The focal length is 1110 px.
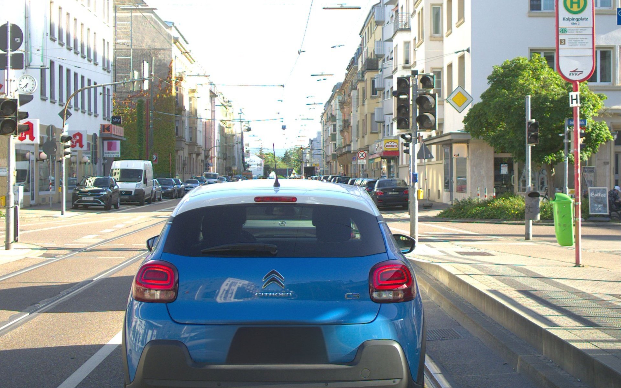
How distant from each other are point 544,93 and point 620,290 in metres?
26.6

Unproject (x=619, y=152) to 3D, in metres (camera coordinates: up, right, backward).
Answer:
(1.64, 13.54, -48.16)

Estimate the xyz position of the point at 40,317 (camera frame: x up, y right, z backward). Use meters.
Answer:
(-1.38, -2.92, -12.10)

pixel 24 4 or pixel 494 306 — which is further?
pixel 24 4

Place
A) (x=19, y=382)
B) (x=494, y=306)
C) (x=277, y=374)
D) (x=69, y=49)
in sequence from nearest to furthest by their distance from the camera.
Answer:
(x=277, y=374) → (x=19, y=382) → (x=494, y=306) → (x=69, y=49)

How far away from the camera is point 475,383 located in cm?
822

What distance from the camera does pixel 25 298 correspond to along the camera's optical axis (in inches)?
538

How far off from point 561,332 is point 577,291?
3.42 metres

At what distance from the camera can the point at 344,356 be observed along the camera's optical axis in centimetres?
579

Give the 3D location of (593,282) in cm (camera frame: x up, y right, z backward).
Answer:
(-108, 335, -1299)

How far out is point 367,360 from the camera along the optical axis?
575 cm

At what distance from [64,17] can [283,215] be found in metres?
53.4

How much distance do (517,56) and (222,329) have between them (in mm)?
43862

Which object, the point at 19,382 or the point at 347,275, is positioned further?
the point at 19,382

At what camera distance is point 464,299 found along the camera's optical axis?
12484mm

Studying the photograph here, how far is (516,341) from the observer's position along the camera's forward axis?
9.41 metres

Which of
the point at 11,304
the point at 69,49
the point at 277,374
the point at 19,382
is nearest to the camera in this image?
the point at 277,374

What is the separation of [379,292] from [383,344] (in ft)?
0.96

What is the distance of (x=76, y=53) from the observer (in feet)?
197

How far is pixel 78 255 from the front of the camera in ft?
69.9

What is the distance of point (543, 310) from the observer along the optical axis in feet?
32.7

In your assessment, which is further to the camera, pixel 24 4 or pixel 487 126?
pixel 24 4

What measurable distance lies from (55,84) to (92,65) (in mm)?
10005
